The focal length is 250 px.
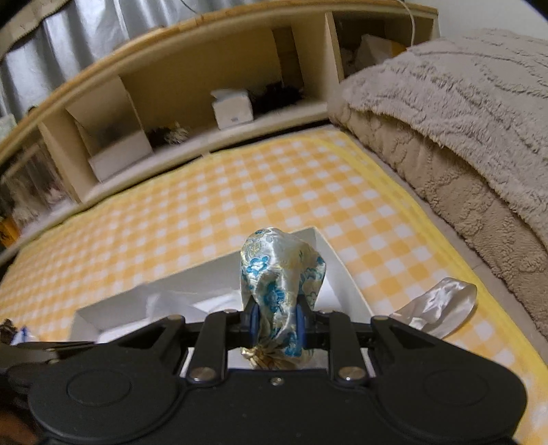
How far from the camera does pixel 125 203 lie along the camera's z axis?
46.5cm

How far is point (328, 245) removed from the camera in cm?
23.0

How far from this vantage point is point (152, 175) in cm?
53.3

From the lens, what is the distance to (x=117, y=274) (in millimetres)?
332

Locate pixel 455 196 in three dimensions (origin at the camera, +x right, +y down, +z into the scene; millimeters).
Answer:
(219, -51, 260)

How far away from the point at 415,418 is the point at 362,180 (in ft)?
1.215

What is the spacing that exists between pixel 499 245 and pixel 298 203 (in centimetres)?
27.3

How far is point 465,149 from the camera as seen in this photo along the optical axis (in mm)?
216

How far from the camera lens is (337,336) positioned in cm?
7.6

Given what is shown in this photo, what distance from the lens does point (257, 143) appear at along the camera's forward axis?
51.5cm

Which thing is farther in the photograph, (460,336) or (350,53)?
(350,53)

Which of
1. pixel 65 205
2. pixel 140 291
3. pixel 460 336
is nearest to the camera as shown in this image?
pixel 460 336

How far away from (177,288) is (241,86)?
2.148 ft

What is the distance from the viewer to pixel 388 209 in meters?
0.320

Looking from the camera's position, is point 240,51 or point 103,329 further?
point 240,51

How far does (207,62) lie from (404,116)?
0.593 metres

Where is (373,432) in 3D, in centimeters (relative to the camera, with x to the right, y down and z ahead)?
(1.8, 3.8, 3.6)
